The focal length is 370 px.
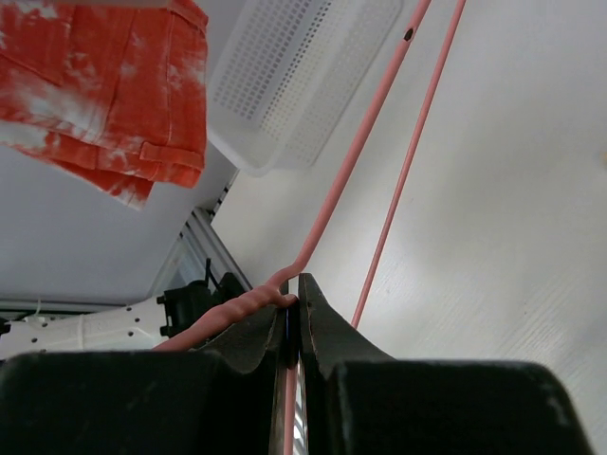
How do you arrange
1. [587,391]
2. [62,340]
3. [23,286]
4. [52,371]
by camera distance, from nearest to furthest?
[52,371], [587,391], [62,340], [23,286]

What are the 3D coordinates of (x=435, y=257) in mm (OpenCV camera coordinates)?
(152, 31, 426)

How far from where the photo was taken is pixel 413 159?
1.541 feet

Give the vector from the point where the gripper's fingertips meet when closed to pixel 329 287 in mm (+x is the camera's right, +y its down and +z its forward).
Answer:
(41, 60, 375)

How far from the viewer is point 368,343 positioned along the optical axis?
82 millimetres

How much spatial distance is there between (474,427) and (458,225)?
0.417 meters

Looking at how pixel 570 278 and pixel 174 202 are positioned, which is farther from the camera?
pixel 174 202

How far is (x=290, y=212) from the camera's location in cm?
60.7

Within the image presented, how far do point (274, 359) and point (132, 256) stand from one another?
32.33 inches

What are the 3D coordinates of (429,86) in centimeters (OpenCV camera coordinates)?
(16.0, -18.4, 47.1)

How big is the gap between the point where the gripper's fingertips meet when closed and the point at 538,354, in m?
0.310

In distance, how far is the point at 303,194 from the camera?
59.3 cm

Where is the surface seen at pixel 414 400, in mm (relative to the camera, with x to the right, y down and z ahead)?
(10, 15, 32)

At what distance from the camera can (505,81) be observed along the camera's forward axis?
1.340ft

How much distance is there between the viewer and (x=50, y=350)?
454 mm

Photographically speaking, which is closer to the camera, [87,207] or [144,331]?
[144,331]

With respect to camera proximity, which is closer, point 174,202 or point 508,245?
point 508,245

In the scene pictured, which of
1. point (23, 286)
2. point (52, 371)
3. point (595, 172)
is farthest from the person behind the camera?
point (23, 286)

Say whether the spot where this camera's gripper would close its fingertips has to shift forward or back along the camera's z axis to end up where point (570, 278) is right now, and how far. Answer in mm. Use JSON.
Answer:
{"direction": "forward", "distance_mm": 187}

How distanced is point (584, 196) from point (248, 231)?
0.491m

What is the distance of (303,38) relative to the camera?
66.2 centimetres

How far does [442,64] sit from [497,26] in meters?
0.069

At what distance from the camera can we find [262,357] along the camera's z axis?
71 mm

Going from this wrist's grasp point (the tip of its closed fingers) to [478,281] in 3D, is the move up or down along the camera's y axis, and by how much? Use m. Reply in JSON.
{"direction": "down", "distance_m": 0.033}

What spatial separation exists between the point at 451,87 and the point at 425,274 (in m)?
0.230

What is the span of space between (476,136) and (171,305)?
0.447m

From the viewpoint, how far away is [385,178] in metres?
0.494
